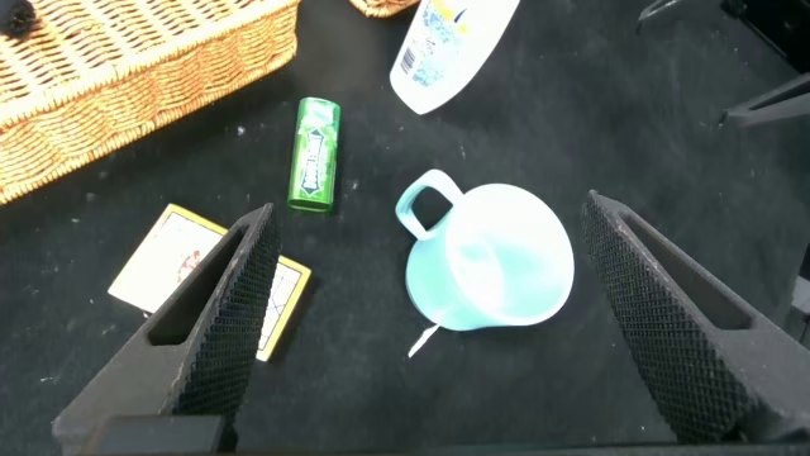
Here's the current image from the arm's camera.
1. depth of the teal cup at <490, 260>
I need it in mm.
280 millimeters
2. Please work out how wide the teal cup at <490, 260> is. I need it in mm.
97 millimeters
